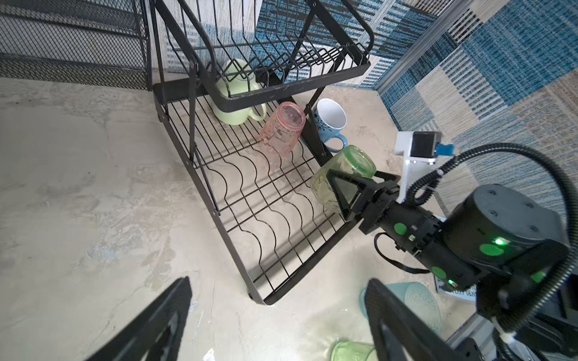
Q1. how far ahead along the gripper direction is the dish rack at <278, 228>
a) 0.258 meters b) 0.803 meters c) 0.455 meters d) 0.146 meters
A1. a

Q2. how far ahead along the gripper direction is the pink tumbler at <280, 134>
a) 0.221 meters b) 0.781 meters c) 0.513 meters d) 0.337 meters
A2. d

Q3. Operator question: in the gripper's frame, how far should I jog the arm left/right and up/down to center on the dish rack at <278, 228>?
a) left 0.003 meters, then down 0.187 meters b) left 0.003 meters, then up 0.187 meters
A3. a

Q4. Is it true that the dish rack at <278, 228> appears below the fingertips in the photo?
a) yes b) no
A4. b

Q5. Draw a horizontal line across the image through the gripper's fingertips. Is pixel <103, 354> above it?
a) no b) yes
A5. a

